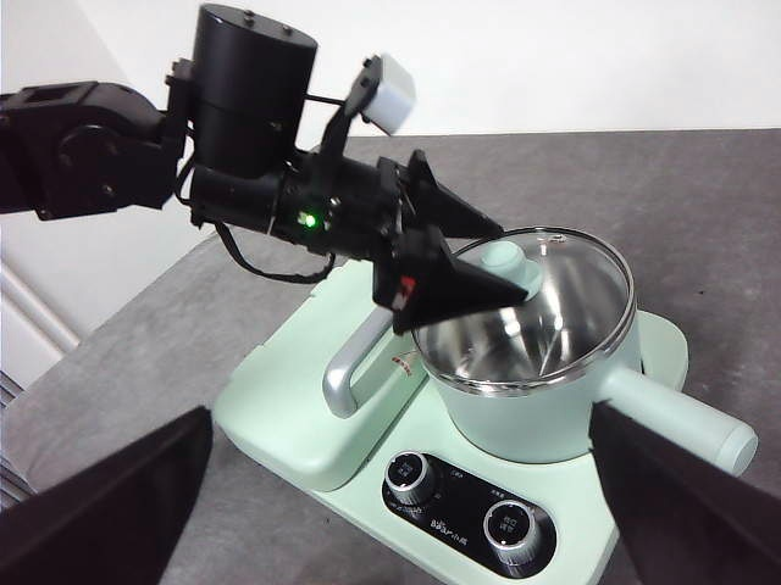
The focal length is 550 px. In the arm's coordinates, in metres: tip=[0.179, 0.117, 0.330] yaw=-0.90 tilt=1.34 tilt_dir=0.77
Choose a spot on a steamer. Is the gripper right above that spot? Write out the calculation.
Steamer: at (537, 404)
Going straight down, the gripper lands: below the picture
Offset right in the picture: about 0.020 m
Offset up in the picture: about 0.154 m
Picture right, in the arm's axes = (cos(yaw), sin(yaw)) = (cos(-0.90), sin(-0.90)) = (0.622, -0.783)
Picture up, in the arm's axes = (-sin(yaw), cos(yaw)) = (0.783, 0.622)
Move = offset right * picture right + offset up * picture up = 0.020 * (0.622, -0.783) + 0.154 * (0.783, 0.622) = (0.133, 0.080) m
Goal = tip + move = (0.179, 0.117) + (0.133, 0.080) = (0.312, 0.197) m
Length of the move = sqrt(0.133^2 + 0.080^2) = 0.155 m
Lined up (within 0.02 m)? 0.155 >= 0.02, so no
